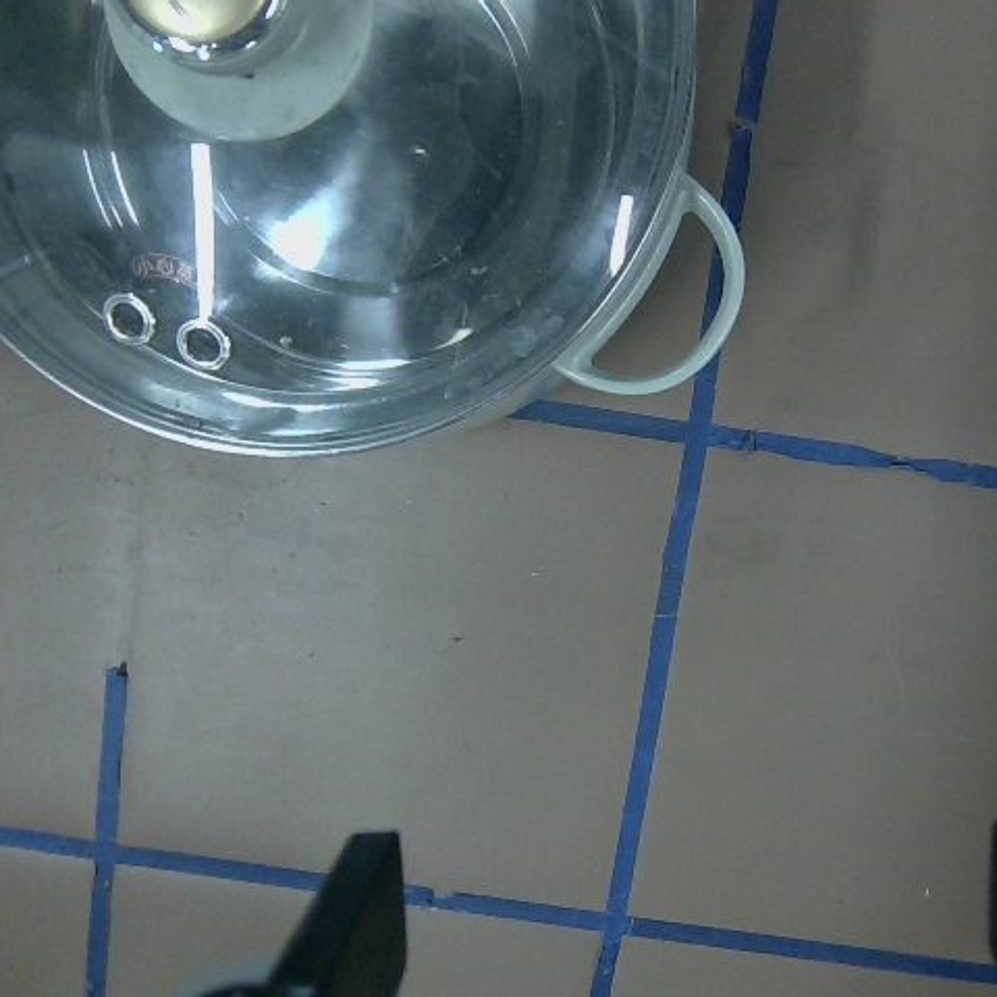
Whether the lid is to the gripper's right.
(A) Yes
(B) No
(B)

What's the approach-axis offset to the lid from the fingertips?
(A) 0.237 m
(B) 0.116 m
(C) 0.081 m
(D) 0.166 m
(A)

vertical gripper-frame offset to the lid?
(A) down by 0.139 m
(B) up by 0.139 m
(B)

